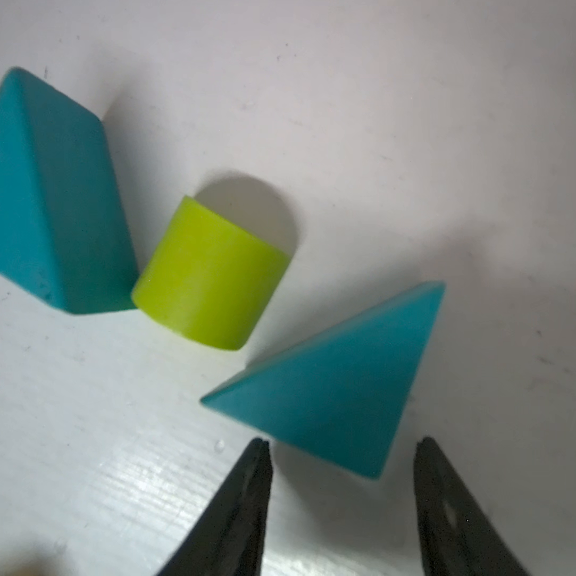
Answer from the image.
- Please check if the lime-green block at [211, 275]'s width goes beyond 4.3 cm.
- No
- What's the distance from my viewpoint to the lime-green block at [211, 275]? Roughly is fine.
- 9 cm
